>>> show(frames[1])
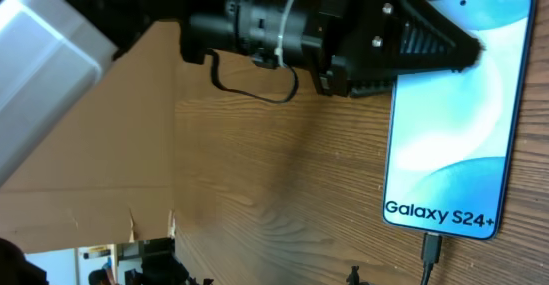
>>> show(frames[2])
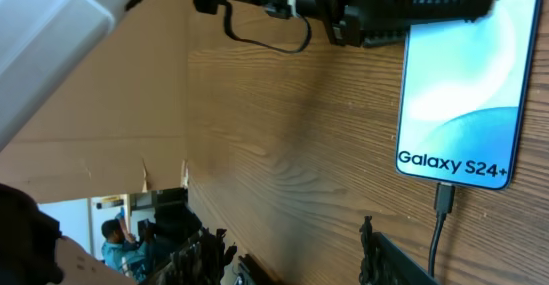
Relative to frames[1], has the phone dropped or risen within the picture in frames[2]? risen
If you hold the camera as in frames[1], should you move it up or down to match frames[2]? down
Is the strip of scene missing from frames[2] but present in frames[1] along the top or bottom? top
